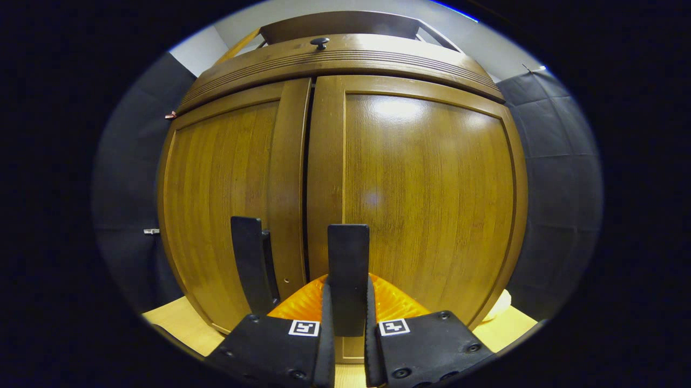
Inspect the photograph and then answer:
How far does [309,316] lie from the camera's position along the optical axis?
0.074 m

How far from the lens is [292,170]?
14.8 cm

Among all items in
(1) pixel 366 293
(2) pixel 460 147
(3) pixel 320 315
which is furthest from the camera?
(2) pixel 460 147

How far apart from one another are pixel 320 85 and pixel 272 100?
0.187 ft

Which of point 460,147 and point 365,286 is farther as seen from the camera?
point 460,147

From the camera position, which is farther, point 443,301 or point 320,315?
point 443,301

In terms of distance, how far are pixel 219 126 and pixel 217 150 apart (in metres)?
0.036

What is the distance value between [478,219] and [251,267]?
218 millimetres

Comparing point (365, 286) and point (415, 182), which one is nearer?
point (365, 286)

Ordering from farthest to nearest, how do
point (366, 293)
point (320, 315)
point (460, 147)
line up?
point (460, 147) > point (366, 293) > point (320, 315)

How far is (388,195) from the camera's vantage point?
0.144m

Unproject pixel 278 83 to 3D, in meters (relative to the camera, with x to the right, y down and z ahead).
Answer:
(-0.081, -0.155, 0.151)

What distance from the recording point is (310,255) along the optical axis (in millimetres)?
147

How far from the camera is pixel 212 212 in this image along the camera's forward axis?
15.5cm

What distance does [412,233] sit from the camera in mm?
143

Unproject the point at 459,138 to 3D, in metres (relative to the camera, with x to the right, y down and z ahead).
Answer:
(0.117, -0.069, 0.140)

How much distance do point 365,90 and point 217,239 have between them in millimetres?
246

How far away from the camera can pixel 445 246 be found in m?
0.141

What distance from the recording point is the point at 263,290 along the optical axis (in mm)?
117

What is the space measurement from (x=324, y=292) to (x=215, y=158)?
0.633 feet

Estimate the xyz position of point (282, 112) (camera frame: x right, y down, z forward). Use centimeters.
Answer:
(-6.6, -10.0, 15.0)

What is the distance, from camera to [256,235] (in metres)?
0.118

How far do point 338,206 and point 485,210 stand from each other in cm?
15.2
